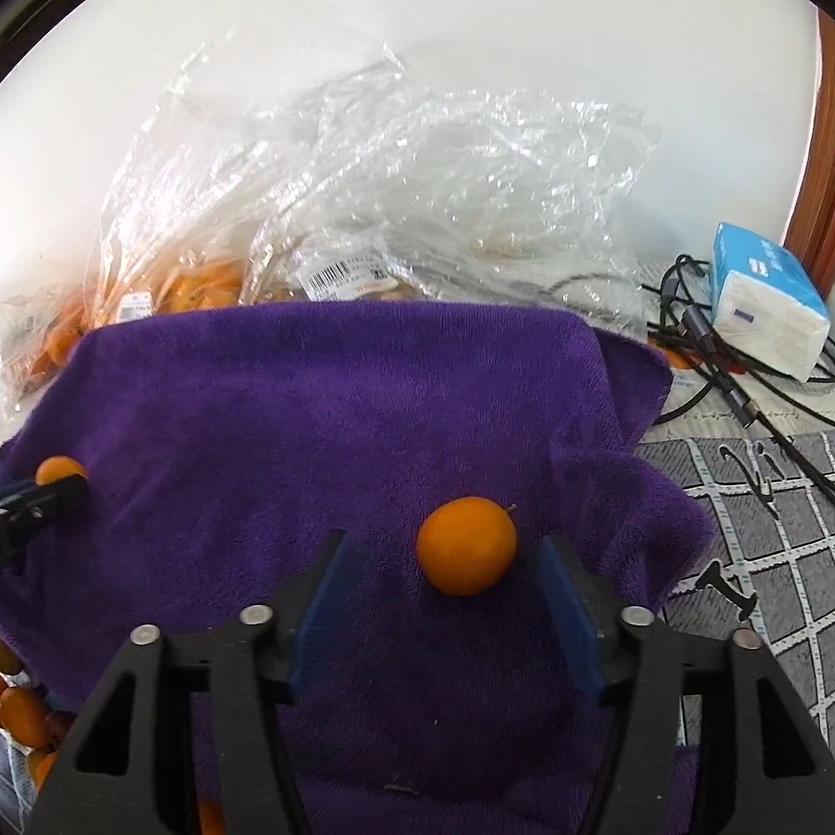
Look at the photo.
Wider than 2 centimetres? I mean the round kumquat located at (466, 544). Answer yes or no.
Yes.
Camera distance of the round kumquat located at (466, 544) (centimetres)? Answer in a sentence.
In this image, the depth of the round kumquat located at (466, 544) is roughly 11.5 centimetres.
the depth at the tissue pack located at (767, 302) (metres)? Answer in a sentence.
The z-distance from the camera to the tissue pack located at (767, 302) is 0.182 metres.
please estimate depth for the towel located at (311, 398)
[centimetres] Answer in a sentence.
Relative to the camera, the towel located at (311, 398) sits at a depth of 18.6 centimetres.
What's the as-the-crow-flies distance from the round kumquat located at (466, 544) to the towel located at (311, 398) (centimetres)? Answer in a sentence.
As the crow flies, the round kumquat located at (466, 544) to the towel located at (311, 398) is 11.3 centimetres.
